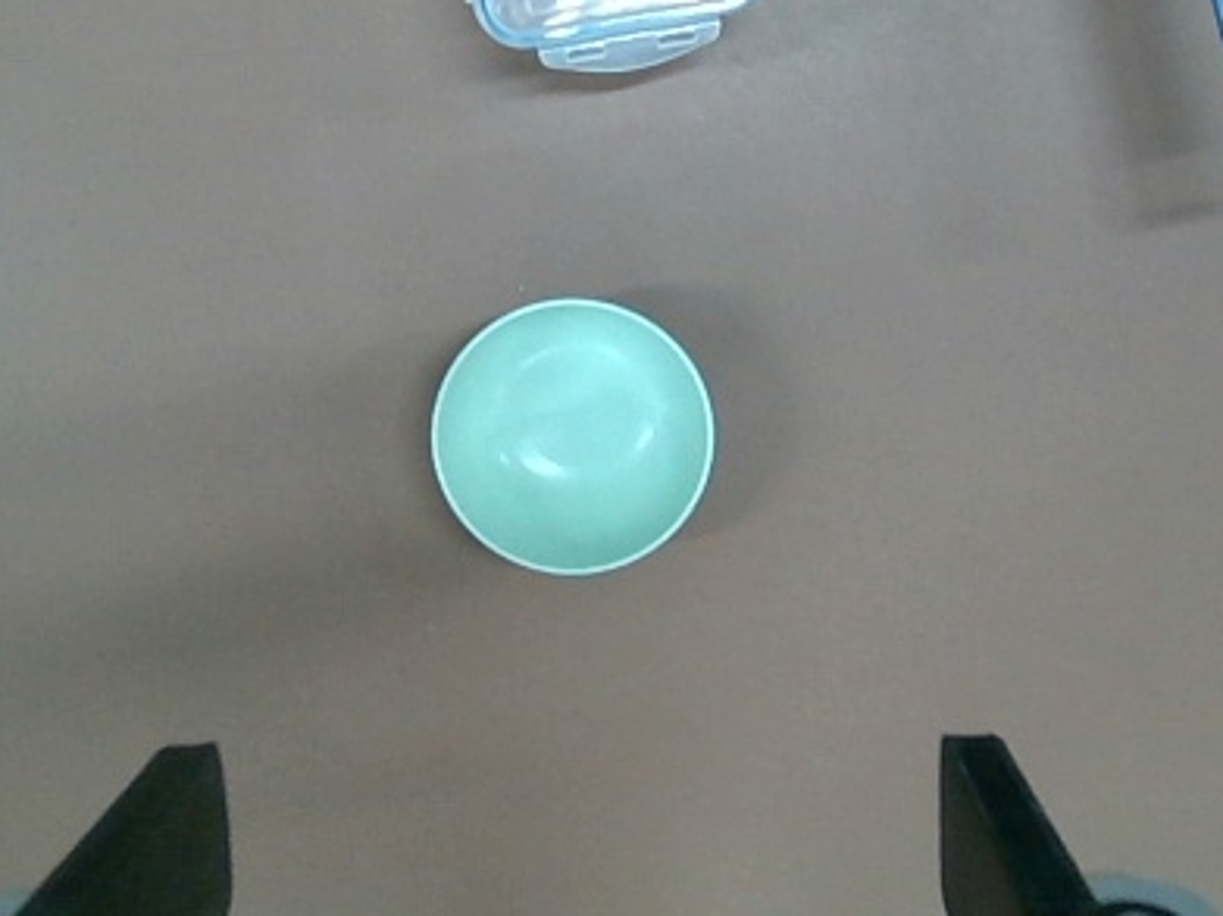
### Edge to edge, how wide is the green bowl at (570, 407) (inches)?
5.3 inches.

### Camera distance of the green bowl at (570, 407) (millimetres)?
606 millimetres.

